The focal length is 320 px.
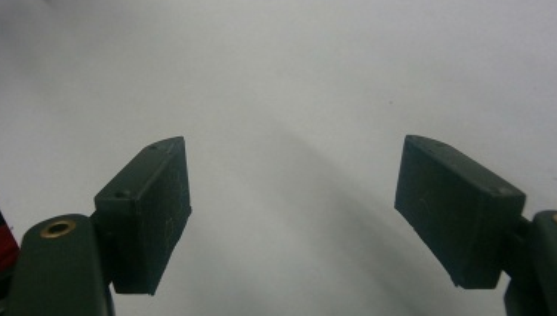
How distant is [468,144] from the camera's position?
0.463 ft

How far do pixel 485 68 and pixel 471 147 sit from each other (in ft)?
0.144

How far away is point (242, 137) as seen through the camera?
17.3 cm

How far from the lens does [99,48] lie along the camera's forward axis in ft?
0.788

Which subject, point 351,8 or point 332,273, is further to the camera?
point 351,8

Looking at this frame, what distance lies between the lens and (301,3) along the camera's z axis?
20.6cm

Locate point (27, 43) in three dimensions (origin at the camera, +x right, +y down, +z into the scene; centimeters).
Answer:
(-21.3, -9.7, 26.8)

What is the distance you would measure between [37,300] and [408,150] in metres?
0.095

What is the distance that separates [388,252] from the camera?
0.425ft

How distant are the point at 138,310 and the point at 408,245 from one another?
0.401 feet

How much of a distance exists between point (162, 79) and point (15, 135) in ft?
0.380

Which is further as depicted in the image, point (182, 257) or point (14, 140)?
point (14, 140)

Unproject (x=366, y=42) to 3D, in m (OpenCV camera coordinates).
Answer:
(0.049, -0.064, 0.180)

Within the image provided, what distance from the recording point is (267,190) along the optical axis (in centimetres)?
15.5

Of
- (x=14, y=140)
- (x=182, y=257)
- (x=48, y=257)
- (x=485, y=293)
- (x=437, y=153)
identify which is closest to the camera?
(x=48, y=257)

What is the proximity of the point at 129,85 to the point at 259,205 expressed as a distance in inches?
5.13

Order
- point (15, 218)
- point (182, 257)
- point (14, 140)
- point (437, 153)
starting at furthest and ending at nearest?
point (14, 140) → point (15, 218) → point (182, 257) → point (437, 153)

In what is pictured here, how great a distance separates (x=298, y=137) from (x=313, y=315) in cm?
8.2

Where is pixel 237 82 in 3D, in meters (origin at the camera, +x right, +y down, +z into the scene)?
(-0.024, -0.045, 0.190)

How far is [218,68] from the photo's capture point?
19.9 centimetres

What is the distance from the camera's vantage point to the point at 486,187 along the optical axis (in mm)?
72

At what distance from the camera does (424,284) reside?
0.399 feet
